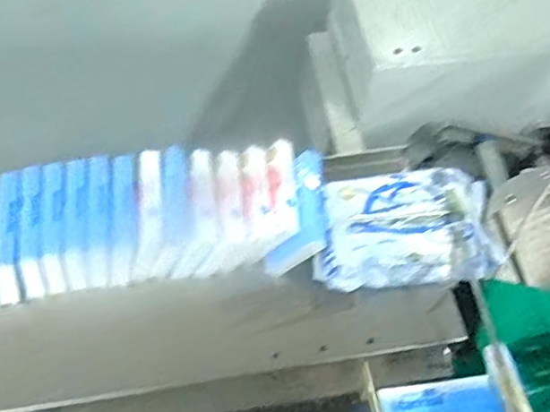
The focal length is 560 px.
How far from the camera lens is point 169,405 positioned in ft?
2.034

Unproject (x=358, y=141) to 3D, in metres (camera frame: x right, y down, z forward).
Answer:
(0.142, -0.110, 0.950)

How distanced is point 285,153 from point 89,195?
0.711 ft

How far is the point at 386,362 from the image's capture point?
61.4cm

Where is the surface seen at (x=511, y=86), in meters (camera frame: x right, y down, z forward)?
(0.443, -0.224, 1.052)

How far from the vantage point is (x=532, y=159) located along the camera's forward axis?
42.05 inches

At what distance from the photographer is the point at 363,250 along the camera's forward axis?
22.47 inches

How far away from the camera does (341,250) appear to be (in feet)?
1.883

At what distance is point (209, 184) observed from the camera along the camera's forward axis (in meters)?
0.601

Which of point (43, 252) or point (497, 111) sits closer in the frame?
point (43, 252)

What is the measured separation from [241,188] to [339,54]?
541 mm

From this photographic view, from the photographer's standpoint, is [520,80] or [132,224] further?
[520,80]

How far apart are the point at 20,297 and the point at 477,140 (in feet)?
2.510

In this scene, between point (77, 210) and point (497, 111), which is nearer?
point (77, 210)

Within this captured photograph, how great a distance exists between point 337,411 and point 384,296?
5.32 inches

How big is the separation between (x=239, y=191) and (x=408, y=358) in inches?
10.25

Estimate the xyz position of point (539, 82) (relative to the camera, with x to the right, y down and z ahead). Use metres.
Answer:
(0.494, -0.230, 1.050)

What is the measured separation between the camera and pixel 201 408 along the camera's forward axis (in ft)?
2.041

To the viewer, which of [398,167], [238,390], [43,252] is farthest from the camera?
[398,167]

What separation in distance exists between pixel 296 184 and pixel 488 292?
26.2 centimetres

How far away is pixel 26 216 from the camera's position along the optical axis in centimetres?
57.9

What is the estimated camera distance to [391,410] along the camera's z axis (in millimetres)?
554

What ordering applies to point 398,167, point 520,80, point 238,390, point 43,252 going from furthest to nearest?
point 520,80
point 398,167
point 238,390
point 43,252
